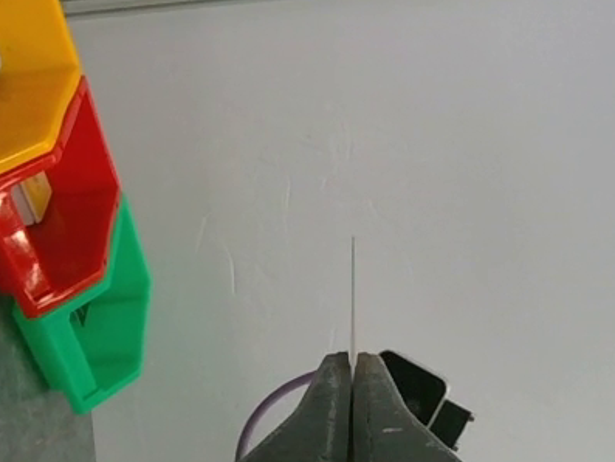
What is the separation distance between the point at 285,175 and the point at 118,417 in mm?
340

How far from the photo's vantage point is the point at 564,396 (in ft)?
2.487

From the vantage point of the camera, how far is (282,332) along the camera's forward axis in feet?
2.563

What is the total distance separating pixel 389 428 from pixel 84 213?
0.589m

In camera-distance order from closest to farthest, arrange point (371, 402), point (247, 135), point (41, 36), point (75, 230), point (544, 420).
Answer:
point (371, 402), point (41, 36), point (75, 230), point (544, 420), point (247, 135)

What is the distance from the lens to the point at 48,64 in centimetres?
59.4

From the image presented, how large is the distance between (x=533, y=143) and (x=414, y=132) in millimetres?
151

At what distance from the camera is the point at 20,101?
1.793 feet

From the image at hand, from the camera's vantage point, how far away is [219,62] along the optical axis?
2.828ft

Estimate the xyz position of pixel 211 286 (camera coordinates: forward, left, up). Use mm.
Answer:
(795, 111, -66)

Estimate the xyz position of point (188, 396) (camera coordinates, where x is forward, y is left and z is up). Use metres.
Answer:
(0.764, 0.135, -0.189)

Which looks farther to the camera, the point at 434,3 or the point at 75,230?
the point at 434,3

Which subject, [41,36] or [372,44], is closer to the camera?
[41,36]

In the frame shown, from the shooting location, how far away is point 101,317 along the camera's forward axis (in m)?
0.701

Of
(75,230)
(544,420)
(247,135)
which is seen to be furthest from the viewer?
(247,135)

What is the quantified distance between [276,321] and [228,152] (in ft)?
0.702

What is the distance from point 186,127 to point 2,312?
0.356 m

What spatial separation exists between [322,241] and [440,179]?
0.164 m

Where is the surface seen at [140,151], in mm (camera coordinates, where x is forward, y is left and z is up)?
(835, 198, 94)

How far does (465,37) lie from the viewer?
0.868 metres

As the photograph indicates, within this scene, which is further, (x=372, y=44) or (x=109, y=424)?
(x=372, y=44)

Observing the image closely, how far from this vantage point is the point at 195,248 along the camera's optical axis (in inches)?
31.72

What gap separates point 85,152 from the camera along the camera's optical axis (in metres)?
0.648
